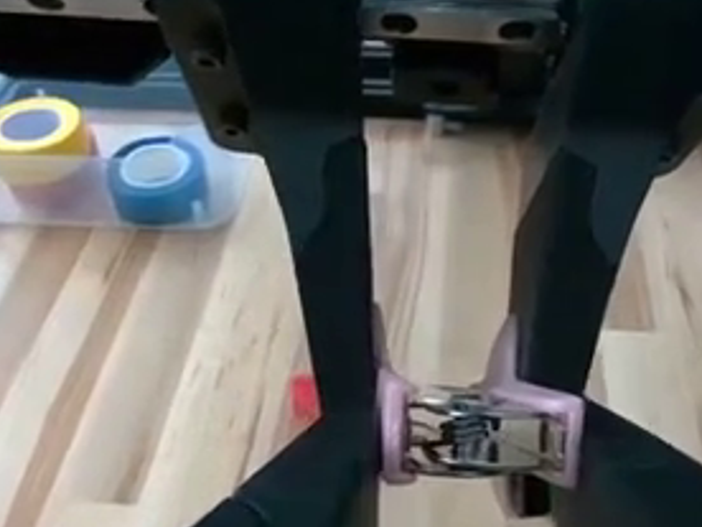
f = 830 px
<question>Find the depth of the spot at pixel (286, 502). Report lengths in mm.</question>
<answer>About 73 mm.</answer>
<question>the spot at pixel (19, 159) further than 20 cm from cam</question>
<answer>yes</answer>
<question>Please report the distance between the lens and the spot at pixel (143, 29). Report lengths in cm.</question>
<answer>The camera is 16.2 cm from the spot at pixel (143, 29).</answer>
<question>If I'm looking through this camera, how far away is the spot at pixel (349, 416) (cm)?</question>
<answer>The spot at pixel (349, 416) sits about 9.6 cm away.</answer>
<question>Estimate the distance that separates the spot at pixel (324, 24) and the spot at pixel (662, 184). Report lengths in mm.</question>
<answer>Somewhere around 487 mm.</answer>
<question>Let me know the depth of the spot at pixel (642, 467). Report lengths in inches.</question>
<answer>Close to 3.2 in.</answer>
